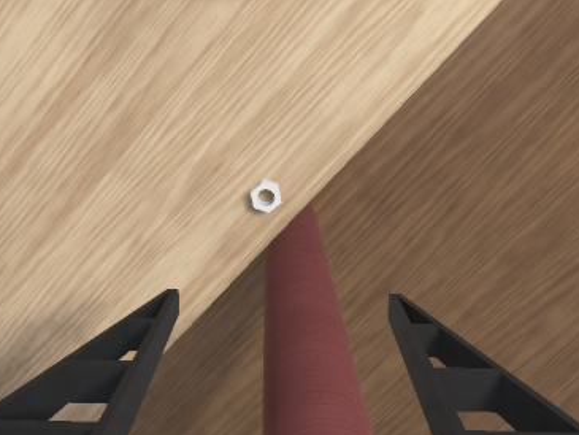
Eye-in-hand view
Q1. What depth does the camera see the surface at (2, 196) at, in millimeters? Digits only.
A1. 238

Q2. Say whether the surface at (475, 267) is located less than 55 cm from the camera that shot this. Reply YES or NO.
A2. NO

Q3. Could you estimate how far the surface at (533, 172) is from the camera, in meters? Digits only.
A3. 0.885

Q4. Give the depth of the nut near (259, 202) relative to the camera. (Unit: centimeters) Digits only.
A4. 23.9

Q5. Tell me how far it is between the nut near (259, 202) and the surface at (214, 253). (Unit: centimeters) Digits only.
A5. 3.6

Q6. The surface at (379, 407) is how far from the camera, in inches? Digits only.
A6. 41.0

